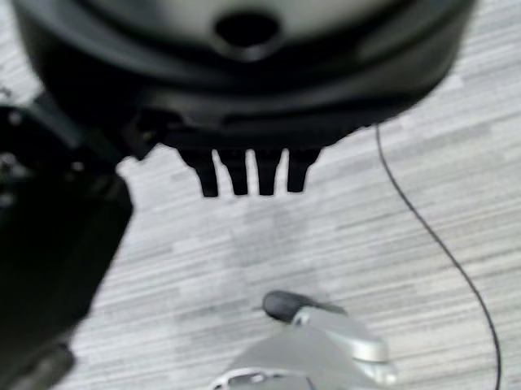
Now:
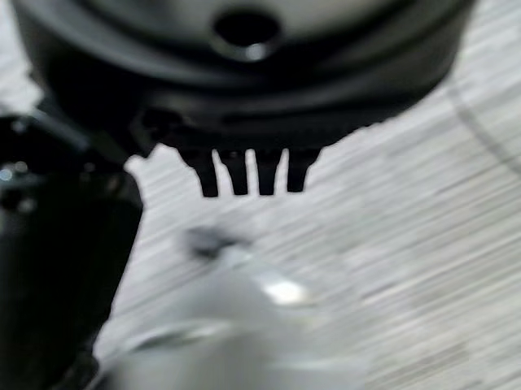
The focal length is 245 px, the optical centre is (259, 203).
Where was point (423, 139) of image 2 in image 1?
[330, 173]
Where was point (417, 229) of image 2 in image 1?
[305, 253]
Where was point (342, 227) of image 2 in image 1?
[244, 239]
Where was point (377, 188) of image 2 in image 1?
[280, 211]
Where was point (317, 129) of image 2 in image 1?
on the gripper
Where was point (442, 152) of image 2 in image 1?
[343, 188]
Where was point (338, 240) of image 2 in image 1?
[238, 251]
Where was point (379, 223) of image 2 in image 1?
[276, 242]
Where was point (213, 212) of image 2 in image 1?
[142, 207]
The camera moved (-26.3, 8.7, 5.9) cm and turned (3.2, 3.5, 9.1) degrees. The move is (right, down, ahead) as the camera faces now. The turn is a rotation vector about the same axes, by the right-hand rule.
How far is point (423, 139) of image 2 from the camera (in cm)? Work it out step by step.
Match in image 1: (330, 173)
Lens distortion: small
Corrected for the turn = (330, 173) rotated by (-3.2, -3.5, -9.1) degrees = (309, 178)
Disparity in x = 309 - 423 = -114 px
Pixels from centre = 309 - 259 = 50 px
Depth = (focal length * move right - pixels from centre * move ahead) / disparity = (245 * (-26.3) - 50 * 5.9) / (-114) = (-6443.5 - 295) / (-114) = -6738.5 / (-114) = 59.1 cm
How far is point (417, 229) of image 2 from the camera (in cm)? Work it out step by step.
Match in image 1: (305, 253)
Lens distortion: small
Corrected for the turn = (305, 253) rotated by (-3.2, -3.5, -9.1) degrees = (299, 260)
Disparity in x = 299 - 417 = -118 px
Pixels from centre = 299 - 259 = 40 px
Depth = (focal length * move right - pixels from centre * move ahead) / disparity = (245 * (-26.3) - 40 * 5.9) / (-118) = (-6443.5 - 236) / (-118) = -6679.5 / (-118) = 56.6 cm
